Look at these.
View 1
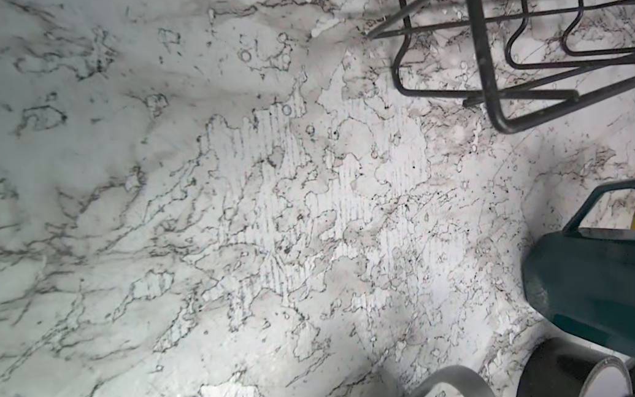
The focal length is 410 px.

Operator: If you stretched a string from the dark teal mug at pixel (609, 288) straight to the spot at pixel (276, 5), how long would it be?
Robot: Roughly 25.5 centimetres.
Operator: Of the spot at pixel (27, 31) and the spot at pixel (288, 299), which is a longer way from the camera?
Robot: The spot at pixel (288, 299).
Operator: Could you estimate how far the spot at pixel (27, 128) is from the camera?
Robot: Roughly 18.3 centimetres.
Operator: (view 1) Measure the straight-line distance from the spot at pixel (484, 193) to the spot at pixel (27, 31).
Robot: Roughly 26.0 centimetres.
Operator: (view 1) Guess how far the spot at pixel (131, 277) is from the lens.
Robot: Roughly 19.9 centimetres.
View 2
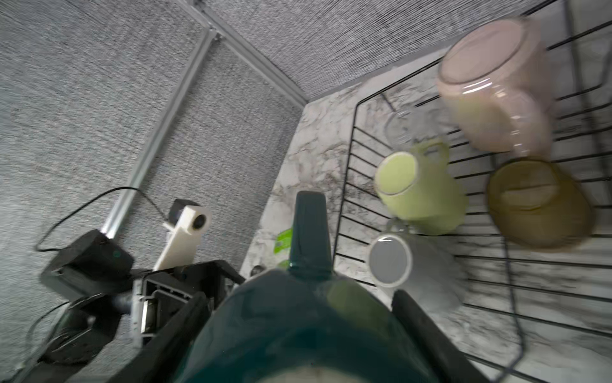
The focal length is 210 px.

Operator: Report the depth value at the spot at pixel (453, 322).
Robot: Roughly 26.4 centimetres.
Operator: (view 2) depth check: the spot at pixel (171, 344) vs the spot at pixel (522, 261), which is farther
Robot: The spot at pixel (522, 261).
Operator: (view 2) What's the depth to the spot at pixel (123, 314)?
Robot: Roughly 28.8 centimetres.
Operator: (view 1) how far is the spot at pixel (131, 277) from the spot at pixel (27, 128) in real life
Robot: Roughly 6.6 centimetres.
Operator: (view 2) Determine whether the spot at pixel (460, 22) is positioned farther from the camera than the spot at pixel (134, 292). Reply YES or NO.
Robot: YES.
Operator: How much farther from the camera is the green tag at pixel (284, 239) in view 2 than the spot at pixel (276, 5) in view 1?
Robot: 36.6 centimetres.
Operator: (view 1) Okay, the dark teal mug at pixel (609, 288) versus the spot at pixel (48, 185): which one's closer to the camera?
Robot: The spot at pixel (48, 185).
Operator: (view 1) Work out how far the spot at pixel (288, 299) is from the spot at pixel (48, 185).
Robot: Roughly 11.3 centimetres.
